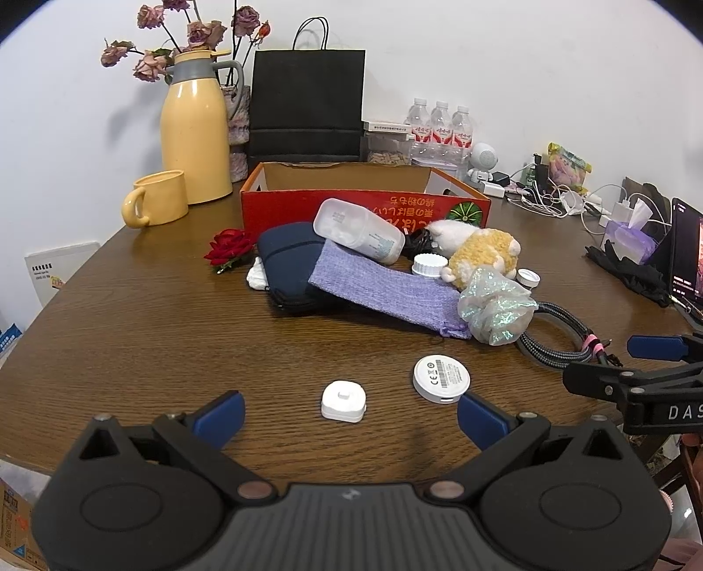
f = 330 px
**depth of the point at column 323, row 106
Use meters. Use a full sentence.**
From the lens, the point at column 323, row 106 is about 0.619 m away.

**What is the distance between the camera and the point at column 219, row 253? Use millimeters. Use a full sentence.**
The z-distance from the camera to the point at column 219, row 253 is 324 mm.

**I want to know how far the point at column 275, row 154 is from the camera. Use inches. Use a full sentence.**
The camera is separated from the point at column 275, row 154 by 26.4 in.

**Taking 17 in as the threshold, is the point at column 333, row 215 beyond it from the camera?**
no

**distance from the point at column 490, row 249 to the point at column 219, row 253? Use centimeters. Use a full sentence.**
distance from the point at column 490, row 249 to the point at column 219, row 253 is roughly 28.1 cm

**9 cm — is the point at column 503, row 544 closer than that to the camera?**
yes

